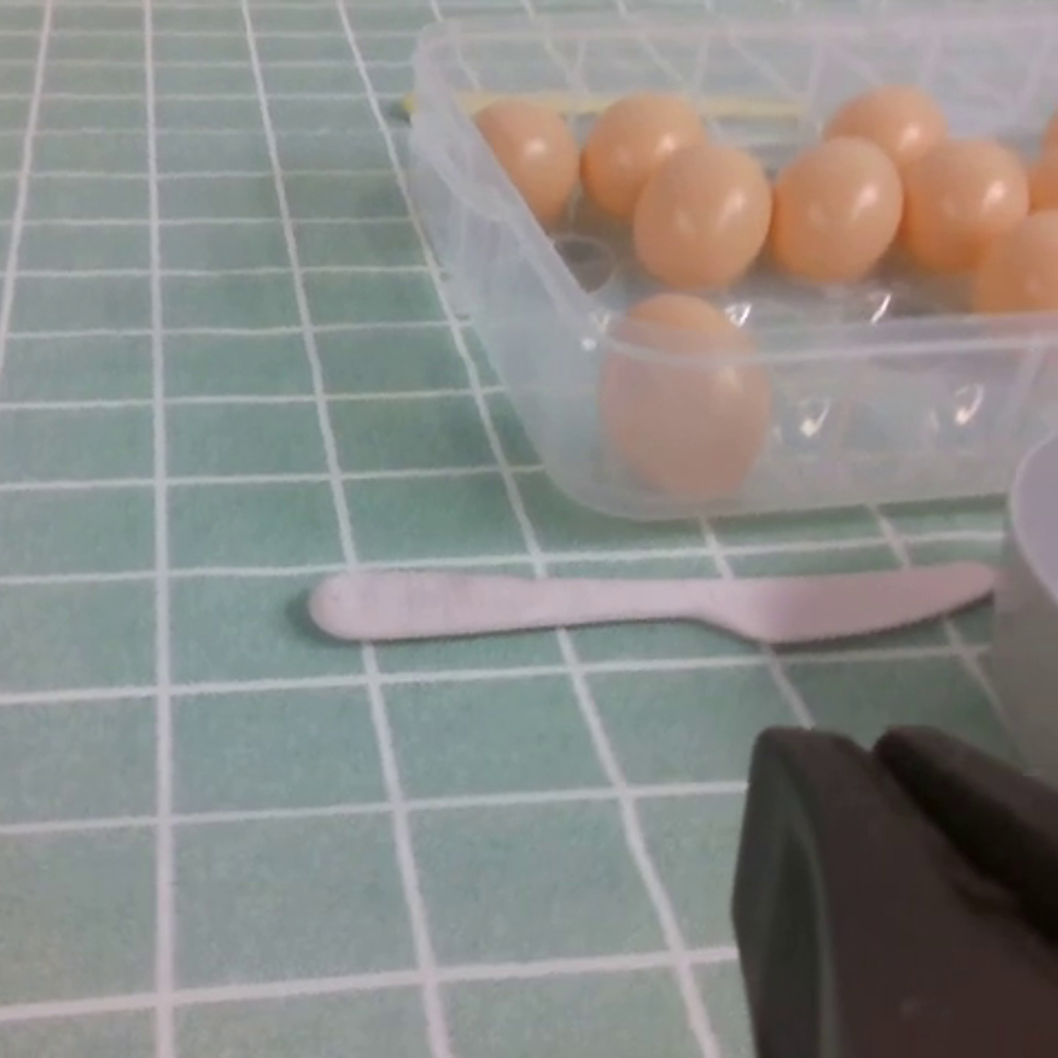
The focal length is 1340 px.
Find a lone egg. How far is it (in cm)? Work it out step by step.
Pixel: (686, 397)
Endpoints: (607, 374), (768, 420)
Apparent size = √((768 - 607)² + (420 - 374)²) = 167 px
Actual size ≈ 4.2 cm
Distance = focal length · actual size / apparent size = 1340 · 4.2 / 167 = 33.7 cm
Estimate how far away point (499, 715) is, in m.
0.297
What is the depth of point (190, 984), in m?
0.242
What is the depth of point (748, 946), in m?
0.116
